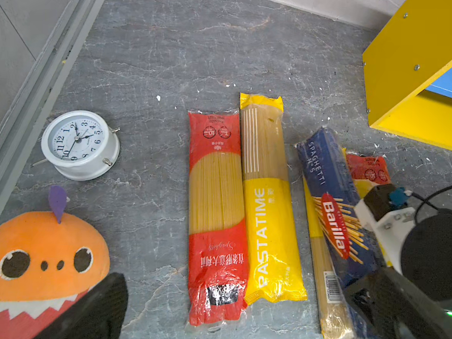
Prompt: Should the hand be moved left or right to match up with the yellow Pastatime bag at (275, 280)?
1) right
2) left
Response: 1) right

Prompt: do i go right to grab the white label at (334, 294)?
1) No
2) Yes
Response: 2) Yes

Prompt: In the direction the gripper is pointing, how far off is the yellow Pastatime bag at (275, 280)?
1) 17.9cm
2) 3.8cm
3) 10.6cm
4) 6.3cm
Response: 1) 17.9cm

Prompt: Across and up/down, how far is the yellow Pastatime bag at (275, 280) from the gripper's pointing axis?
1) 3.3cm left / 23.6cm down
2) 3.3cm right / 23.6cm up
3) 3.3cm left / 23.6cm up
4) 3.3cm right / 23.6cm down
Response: 4) 3.3cm right / 23.6cm down

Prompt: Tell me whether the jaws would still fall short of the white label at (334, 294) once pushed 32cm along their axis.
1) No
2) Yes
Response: 1) No

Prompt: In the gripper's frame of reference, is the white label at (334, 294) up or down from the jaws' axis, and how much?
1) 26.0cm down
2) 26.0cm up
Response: 1) 26.0cm down

